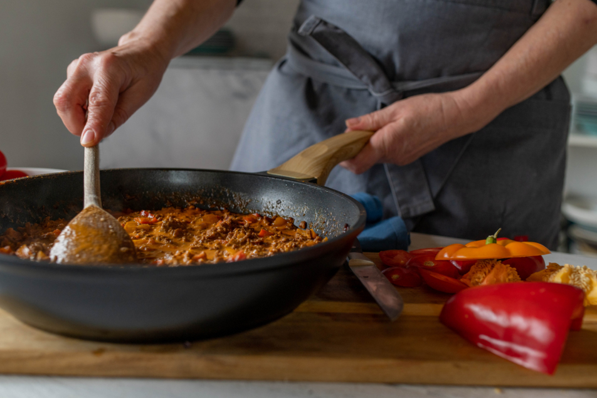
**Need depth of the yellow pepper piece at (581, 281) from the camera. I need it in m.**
Approximately 0.481 m

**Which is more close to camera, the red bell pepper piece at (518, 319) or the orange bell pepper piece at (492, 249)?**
The red bell pepper piece

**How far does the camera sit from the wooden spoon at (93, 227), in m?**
Approximately 0.453 m

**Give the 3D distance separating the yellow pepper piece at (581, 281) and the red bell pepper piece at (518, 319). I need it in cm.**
Approximately 9.3 cm

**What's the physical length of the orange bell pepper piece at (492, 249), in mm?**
Approximately 81 mm

